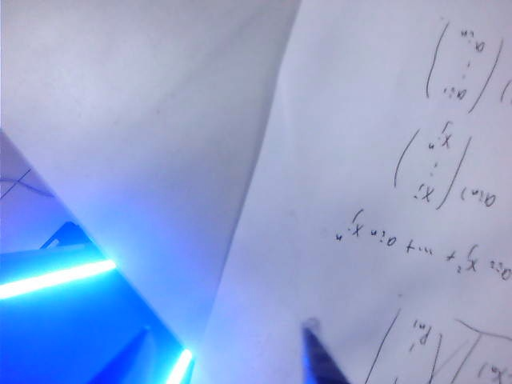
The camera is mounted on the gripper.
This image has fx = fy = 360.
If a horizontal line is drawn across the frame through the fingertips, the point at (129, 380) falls below it.
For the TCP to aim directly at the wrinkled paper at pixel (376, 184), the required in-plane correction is 53mm to the right and 9mm up.
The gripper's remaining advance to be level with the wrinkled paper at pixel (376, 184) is 63mm.
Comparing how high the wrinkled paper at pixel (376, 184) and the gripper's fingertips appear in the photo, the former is higher.
